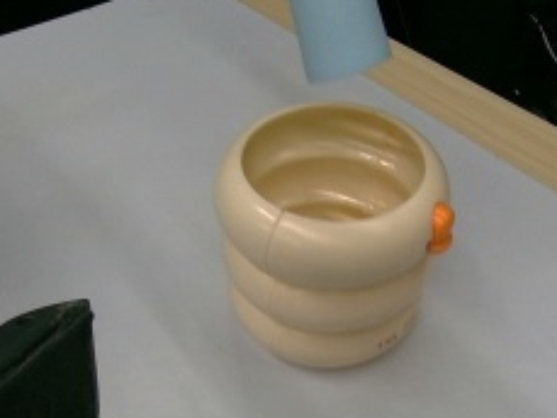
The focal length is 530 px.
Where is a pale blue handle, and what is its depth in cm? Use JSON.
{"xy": [339, 25], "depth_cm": 16.8}
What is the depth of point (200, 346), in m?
0.280
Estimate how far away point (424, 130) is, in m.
0.398
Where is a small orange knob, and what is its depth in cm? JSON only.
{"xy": [443, 219], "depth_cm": 21.2}
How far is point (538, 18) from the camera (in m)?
1.410
